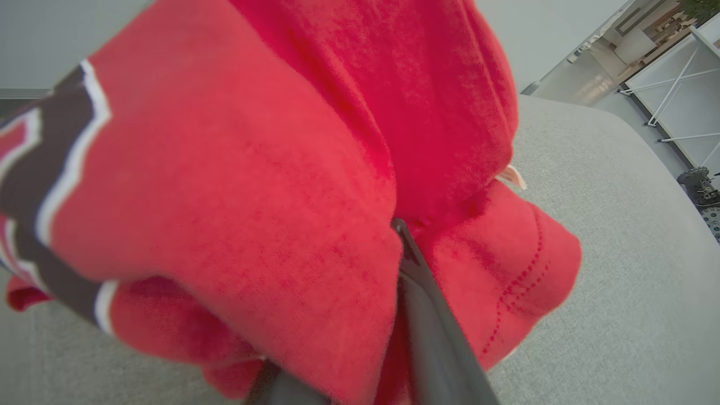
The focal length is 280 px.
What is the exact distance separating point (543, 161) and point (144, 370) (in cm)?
39.9

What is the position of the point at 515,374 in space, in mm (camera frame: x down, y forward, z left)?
(108, 167, -97)

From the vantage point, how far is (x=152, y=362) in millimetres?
114

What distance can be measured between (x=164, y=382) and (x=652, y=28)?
492.5cm

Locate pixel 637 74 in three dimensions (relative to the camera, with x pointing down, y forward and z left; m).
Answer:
(-1.311, 2.711, -2.883)

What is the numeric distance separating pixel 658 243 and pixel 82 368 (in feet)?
1.96

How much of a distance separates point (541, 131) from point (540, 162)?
7.9cm

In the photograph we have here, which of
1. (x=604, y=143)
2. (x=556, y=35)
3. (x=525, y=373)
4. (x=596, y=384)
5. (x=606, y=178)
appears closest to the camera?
(x=525, y=373)

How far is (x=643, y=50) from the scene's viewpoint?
3.10m

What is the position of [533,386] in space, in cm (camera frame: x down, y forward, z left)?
(11.6, 16.7, -10.9)

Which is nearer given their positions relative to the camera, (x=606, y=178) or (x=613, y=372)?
(x=613, y=372)

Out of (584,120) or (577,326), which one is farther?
(584,120)

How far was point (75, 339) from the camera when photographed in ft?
0.38

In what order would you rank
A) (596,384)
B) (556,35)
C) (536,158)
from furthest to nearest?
(556,35) → (536,158) → (596,384)

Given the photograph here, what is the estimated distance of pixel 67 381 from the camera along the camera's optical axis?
0.11 meters

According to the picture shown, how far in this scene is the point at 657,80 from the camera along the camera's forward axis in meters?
2.58

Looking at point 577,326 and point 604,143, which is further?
point 604,143

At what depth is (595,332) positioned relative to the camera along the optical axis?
0.714 ft

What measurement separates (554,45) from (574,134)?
524mm

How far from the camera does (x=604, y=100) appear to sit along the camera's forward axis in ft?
7.93

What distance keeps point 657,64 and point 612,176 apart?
3.58 metres

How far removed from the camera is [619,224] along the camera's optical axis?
33.7cm

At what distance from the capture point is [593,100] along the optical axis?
228.6cm
